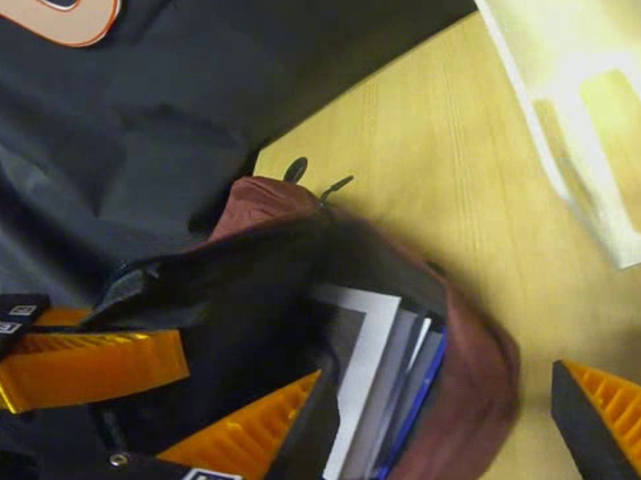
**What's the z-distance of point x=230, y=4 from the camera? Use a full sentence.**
The range from the camera to point x=230, y=4 is 17.0 inches.

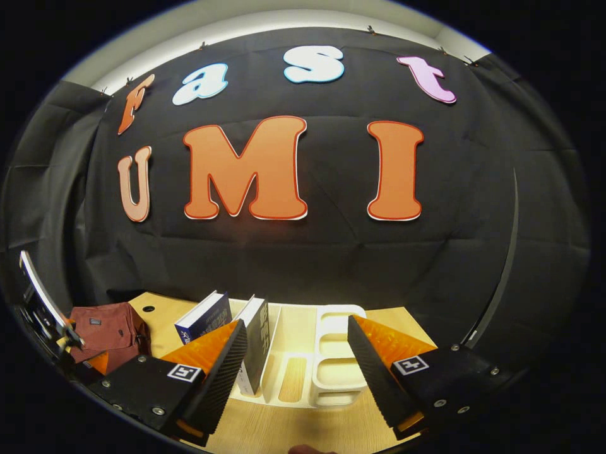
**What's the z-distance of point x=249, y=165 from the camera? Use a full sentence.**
The range from the camera to point x=249, y=165 is 18.8 inches.

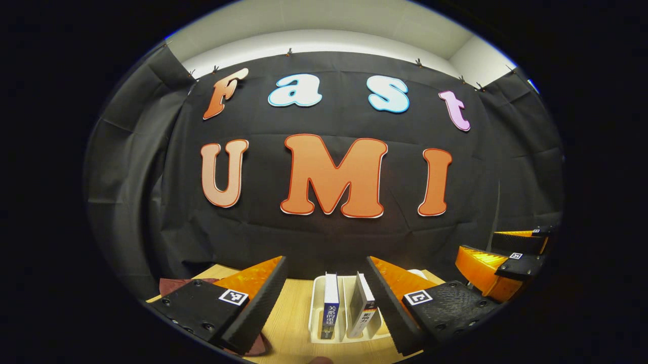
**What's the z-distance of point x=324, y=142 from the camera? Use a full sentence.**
The range from the camera to point x=324, y=142 is 21.3 inches.

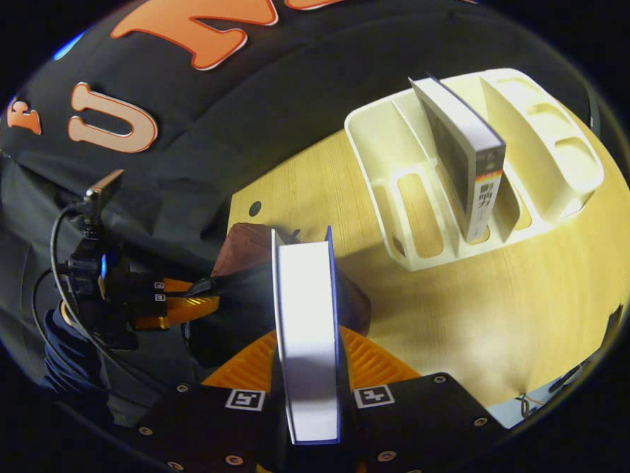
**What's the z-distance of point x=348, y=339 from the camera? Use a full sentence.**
The range from the camera to point x=348, y=339 is 4.8 inches.

